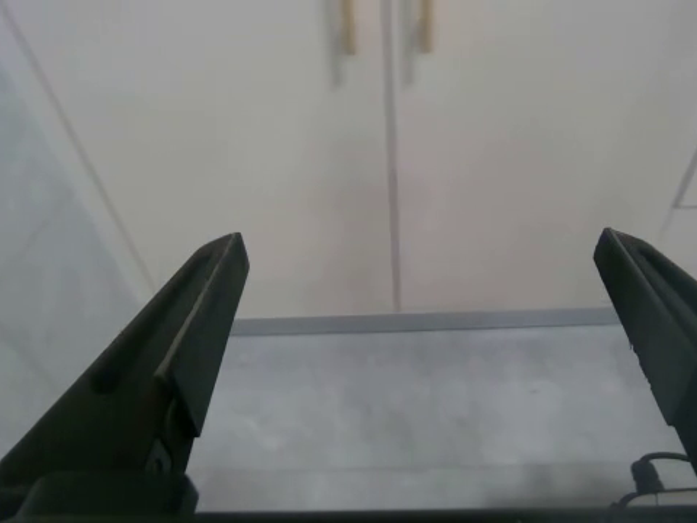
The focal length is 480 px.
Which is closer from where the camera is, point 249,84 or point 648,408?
point 249,84

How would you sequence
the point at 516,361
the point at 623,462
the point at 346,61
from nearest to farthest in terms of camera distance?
the point at 346,61, the point at 623,462, the point at 516,361

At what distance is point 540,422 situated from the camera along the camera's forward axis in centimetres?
74.9

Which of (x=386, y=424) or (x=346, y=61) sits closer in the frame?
(x=346, y=61)

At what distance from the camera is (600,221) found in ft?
2.146

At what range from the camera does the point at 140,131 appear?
59.5 centimetres

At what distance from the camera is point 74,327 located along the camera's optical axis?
65.1 cm

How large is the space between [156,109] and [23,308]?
0.277m

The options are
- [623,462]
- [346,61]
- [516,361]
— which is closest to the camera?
[346,61]

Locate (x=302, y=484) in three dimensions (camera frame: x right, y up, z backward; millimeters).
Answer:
(-69, -340, -721)

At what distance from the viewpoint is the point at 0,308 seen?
54.3cm

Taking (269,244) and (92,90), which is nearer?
(92,90)

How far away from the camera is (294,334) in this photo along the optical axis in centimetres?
91.3

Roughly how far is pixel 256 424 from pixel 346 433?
0.152 m

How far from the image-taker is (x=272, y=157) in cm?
60.7

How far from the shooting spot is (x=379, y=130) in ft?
1.884

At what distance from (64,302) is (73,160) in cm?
18.3

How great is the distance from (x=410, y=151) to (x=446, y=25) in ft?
0.500

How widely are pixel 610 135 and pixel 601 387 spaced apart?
0.449m

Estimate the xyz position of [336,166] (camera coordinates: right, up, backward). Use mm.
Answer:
(-15, 123, -611)

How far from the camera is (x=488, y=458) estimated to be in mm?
717

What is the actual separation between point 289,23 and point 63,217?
0.382 metres

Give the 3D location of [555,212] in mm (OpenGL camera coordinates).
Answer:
(293, 69, -645)
